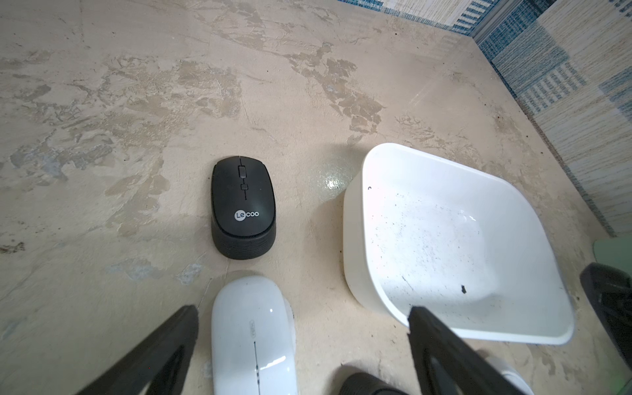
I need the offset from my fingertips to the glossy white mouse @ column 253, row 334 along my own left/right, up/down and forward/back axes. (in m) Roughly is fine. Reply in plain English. You'd move 0.04m to the left, 0.07m down and 0.03m forward.
